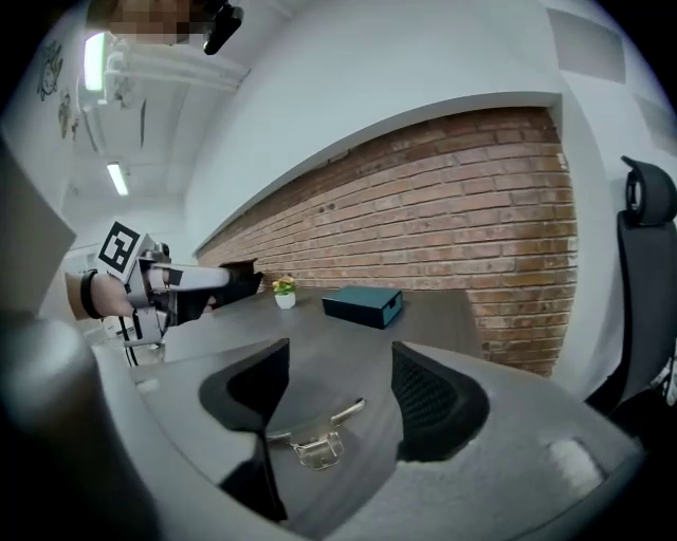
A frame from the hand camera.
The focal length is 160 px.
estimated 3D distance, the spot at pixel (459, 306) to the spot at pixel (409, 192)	45 centimeters.
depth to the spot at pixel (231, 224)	155 centimeters.
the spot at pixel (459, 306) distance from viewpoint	43 centimeters.
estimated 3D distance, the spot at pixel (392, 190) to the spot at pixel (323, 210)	38 centimeters.
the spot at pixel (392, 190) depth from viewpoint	61 centimeters.
